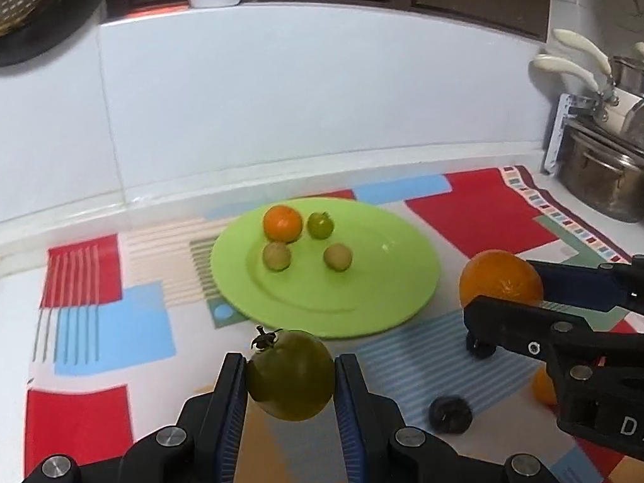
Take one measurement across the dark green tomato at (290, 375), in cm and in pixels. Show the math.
Real span ≈ 2.7 cm
Edges: (285, 420), (296, 330)
Apparent span = √((296 - 285)² + (420 - 330)²) = 91 px
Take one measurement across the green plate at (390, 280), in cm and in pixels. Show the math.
Real span ≈ 21.3 cm
Edges: (210, 267), (439, 267)
Apparent span = 439 - 210 = 229 px
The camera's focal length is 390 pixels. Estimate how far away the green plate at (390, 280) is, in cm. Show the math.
Distance = focal length · real span / apparent span = 390 · 21.3 / 229 = 36.3 cm
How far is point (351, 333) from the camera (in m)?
0.285
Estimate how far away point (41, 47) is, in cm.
26.4
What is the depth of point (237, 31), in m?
0.341
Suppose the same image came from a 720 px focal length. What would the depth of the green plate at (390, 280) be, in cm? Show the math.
Distance = focal length · real span / apparent span = 720 · 21.3 / 229 = 67.0 cm
